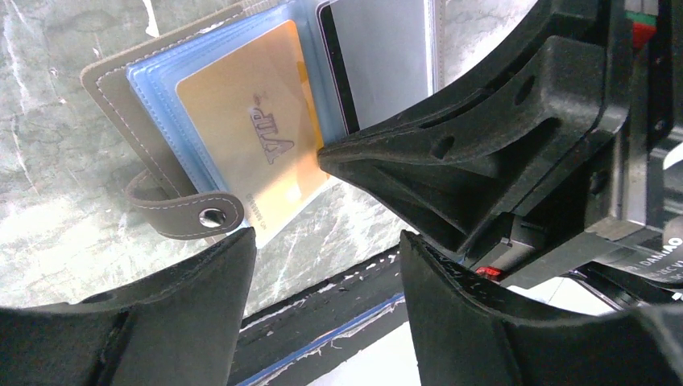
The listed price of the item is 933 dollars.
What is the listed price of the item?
933 dollars
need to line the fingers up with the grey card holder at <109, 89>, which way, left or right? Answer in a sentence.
The side of the gripper that the grey card holder at <109, 89> is on is the left.
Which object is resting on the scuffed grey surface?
The open card holder
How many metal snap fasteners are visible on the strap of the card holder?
One
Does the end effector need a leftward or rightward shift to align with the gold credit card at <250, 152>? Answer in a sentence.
In the photo, the gold credit card at <250, 152> is found to the left of the gripper.
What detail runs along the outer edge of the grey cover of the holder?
A line of stitching
